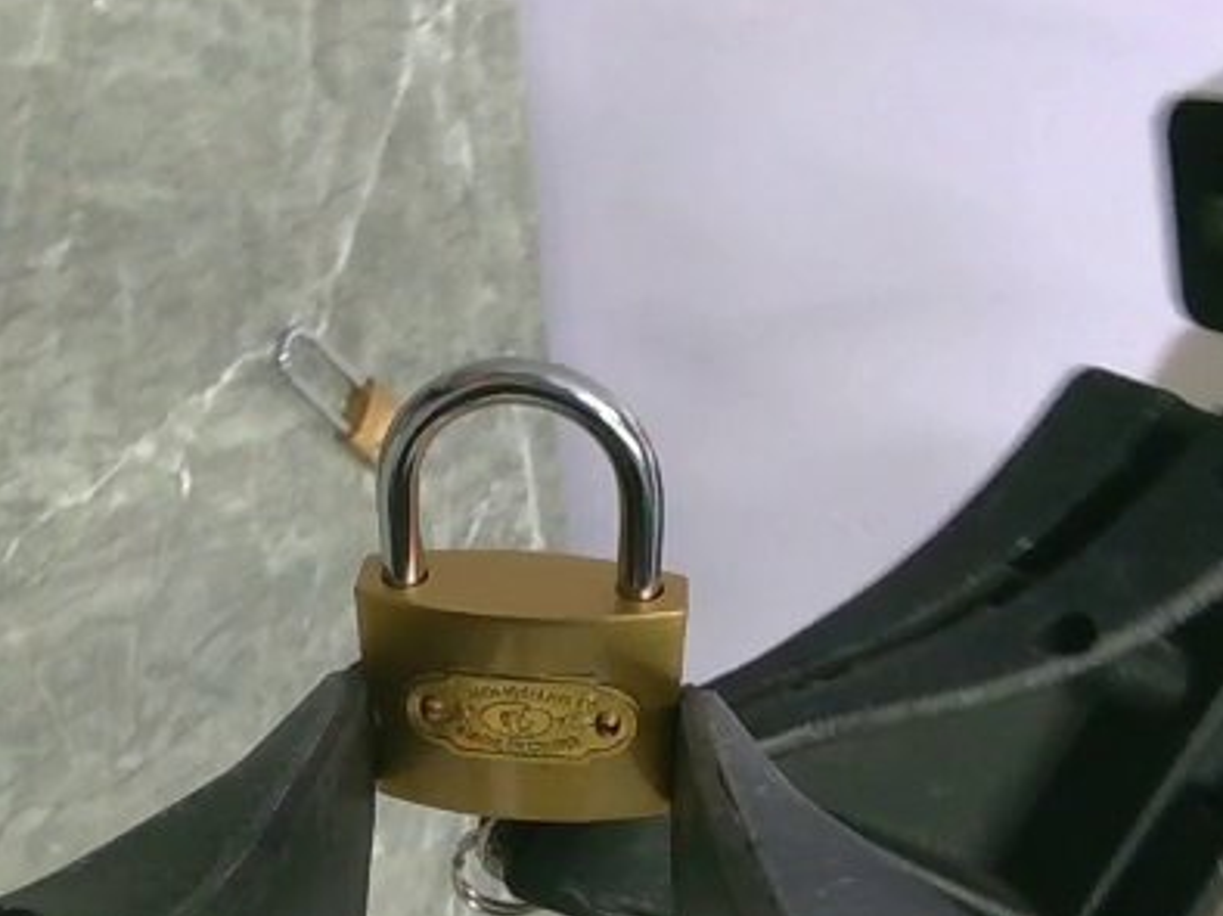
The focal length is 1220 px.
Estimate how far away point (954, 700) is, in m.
0.160
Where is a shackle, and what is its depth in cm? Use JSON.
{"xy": [488, 383], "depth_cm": 12.7}
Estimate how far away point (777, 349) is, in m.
0.622
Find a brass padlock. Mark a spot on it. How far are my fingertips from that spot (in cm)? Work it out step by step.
Where the fingertips would meet: at (537, 714), depth ≈ 14.9 cm
Brass padlock: at (523, 669), depth ≈ 13.5 cm
Ahead = object depth - fingertip depth = 13.5 - 14.9 = -1.4 cm
Right of the fingertips ≈ -0.1 cm
Down from the fingertips ≈ -0.7 cm
Distance = √(ahead² + right² + down²) = √((-1.4)² + (-0.1)² + (-0.7)²) = 1.6 cm
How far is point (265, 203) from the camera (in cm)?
44.9
